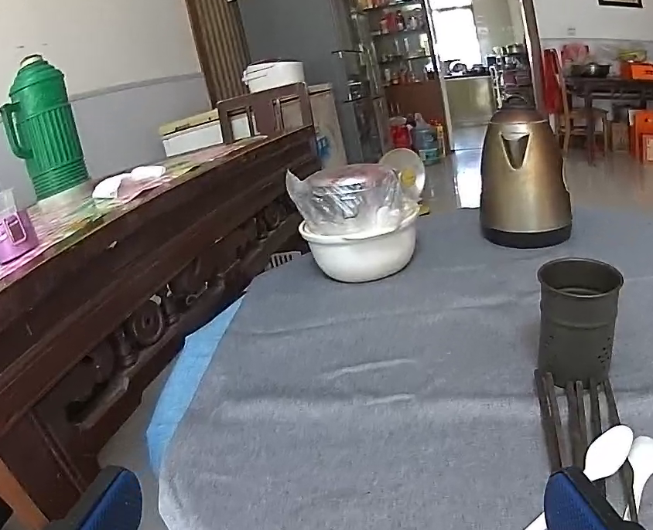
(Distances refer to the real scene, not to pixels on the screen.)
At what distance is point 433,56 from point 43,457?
441.3cm

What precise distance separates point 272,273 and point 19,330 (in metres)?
0.45

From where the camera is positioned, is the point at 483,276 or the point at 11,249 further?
the point at 483,276

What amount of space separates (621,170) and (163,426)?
3.61 m

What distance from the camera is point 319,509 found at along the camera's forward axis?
0.32m

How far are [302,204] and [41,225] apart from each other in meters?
0.39

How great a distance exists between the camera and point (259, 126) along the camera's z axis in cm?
169.6

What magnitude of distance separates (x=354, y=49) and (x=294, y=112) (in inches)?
67.18

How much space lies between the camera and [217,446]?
40.4 cm

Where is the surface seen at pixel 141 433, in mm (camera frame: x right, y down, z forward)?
(-202, 177, 466)

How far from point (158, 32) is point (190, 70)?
30.9 centimetres

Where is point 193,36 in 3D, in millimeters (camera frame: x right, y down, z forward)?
(-707, -1251, 2294)

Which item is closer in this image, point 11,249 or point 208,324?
point 11,249

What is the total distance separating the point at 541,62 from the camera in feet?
12.05

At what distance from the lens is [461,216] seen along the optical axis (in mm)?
847

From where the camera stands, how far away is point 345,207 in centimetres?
62.5

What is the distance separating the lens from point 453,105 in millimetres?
4388

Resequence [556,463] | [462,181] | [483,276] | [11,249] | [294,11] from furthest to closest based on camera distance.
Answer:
[462,181] > [294,11] > [483,276] > [11,249] > [556,463]

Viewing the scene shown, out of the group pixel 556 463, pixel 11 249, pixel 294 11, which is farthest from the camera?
pixel 294 11

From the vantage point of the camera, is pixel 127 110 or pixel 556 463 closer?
pixel 556 463

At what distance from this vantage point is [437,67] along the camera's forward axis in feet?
13.33

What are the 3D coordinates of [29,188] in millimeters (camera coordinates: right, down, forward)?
(-949, -278, 1311)

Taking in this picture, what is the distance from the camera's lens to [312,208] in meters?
0.65
